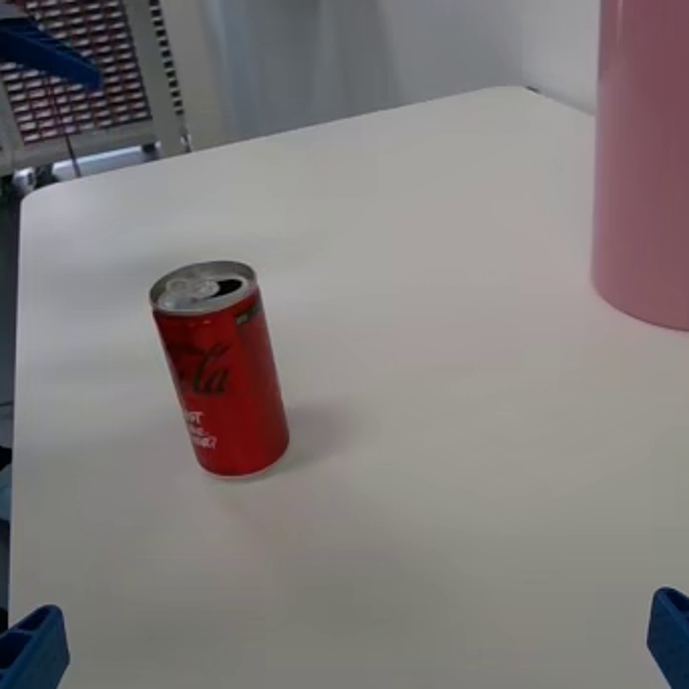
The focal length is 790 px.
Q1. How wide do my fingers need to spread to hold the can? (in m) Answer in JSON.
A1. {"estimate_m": 0.050}

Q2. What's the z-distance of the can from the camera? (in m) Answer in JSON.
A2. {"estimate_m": 0.371}

